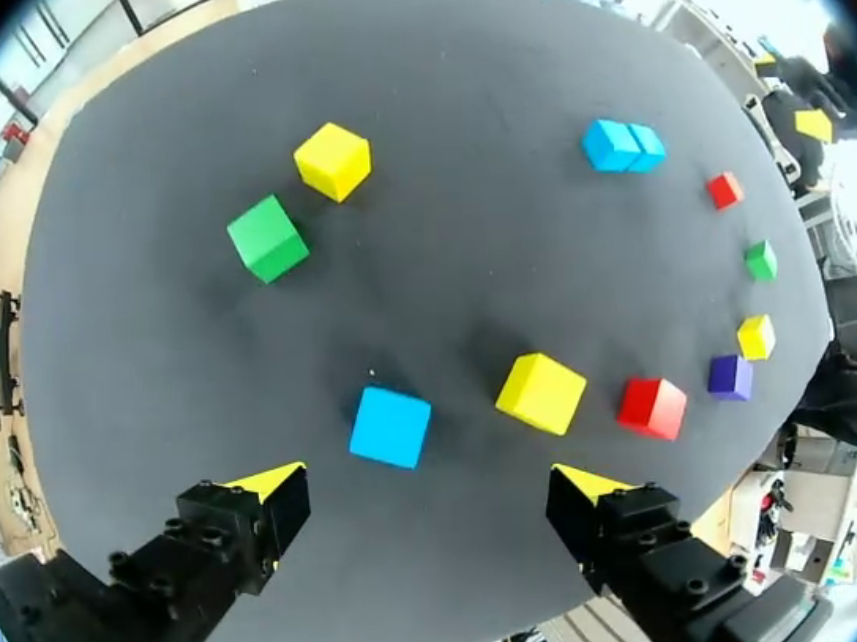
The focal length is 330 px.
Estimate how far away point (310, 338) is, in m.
0.166
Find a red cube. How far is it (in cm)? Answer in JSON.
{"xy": [652, 412], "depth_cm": 15.3}
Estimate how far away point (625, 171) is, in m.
0.207
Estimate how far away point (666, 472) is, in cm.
18.1
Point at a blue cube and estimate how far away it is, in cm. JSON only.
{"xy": [392, 420], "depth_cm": 13.7}
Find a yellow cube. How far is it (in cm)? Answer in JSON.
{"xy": [543, 391], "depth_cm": 14.6}
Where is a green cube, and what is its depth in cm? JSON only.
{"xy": [270, 245], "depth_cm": 14.2}
